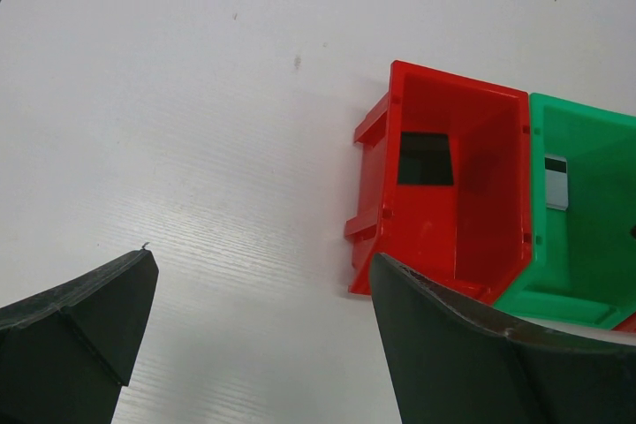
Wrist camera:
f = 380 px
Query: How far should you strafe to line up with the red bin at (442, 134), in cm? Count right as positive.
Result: +16.4
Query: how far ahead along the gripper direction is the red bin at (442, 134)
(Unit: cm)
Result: 20.9
